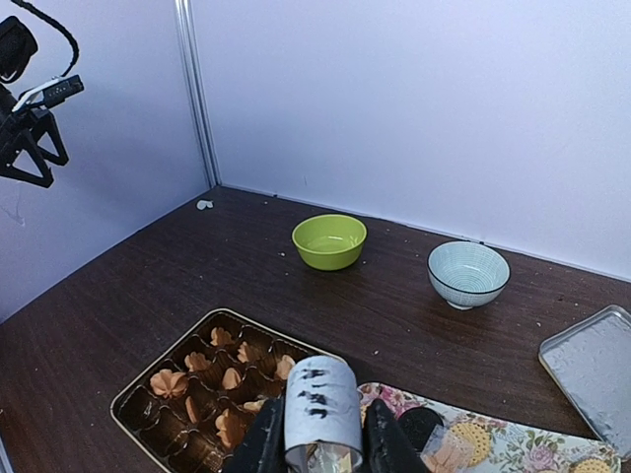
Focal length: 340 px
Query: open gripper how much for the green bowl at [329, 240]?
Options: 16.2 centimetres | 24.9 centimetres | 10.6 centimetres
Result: 10.6 centimetres
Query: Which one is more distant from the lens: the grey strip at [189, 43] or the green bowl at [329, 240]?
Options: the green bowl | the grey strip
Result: the grey strip
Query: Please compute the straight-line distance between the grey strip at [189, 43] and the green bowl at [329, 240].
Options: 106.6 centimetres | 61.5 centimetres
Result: 61.5 centimetres
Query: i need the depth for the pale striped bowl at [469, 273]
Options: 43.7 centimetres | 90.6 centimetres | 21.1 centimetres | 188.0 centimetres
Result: 43.7 centimetres
